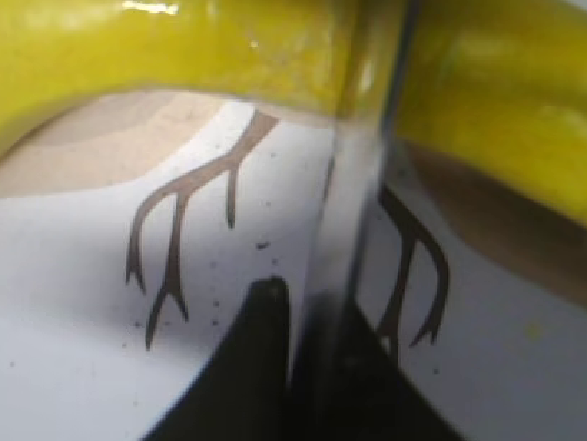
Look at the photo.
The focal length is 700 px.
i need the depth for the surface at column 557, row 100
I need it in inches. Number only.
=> 4.3
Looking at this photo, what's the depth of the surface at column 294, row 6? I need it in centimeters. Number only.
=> 10.7
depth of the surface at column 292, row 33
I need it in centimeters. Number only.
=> 10.8
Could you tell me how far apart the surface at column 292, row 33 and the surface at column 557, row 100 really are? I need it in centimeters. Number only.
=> 4.3
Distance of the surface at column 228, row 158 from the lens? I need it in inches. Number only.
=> 5.7
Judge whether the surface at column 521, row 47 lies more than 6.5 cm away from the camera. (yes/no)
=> Yes.
